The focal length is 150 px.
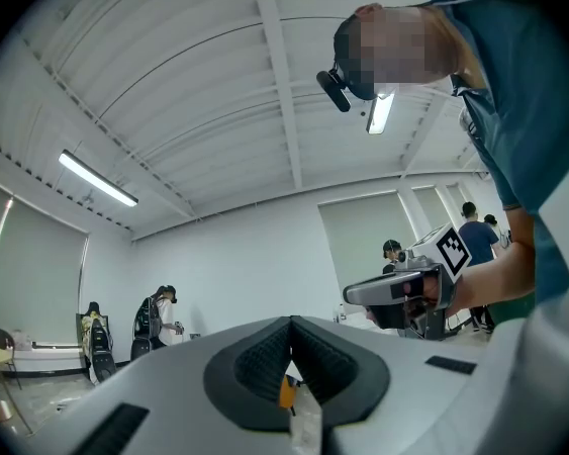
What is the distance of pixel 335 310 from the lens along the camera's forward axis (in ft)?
5.084

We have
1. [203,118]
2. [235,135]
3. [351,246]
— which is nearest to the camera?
[203,118]

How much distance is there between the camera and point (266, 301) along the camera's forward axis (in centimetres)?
188.9

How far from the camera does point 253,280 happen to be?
2.026 meters

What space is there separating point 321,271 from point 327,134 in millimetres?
1727

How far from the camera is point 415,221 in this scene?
79.51 inches

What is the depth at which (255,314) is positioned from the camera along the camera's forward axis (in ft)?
6.029

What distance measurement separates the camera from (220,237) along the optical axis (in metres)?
2.369

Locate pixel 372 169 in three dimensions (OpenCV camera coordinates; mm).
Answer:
(1402, -953, 2184)

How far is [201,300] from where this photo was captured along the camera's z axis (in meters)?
2.013

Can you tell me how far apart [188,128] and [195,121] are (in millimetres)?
115

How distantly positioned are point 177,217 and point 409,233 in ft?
13.206

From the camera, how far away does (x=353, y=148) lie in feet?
6.138

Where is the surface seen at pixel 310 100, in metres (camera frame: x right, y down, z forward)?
(0.252, -1.255, 1.263)

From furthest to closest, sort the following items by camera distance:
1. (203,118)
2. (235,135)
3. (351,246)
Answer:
(351,246) > (235,135) > (203,118)

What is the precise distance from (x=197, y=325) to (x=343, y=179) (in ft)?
10.332

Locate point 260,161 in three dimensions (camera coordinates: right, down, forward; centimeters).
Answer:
(-31.6, -87.1, 191.4)

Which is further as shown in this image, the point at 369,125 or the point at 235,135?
the point at 235,135

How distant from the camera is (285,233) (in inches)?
87.41

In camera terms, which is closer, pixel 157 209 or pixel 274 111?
pixel 274 111

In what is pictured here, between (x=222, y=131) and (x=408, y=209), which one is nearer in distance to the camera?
(x=222, y=131)

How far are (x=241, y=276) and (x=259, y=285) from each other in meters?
0.307

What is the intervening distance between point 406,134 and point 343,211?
150.9cm
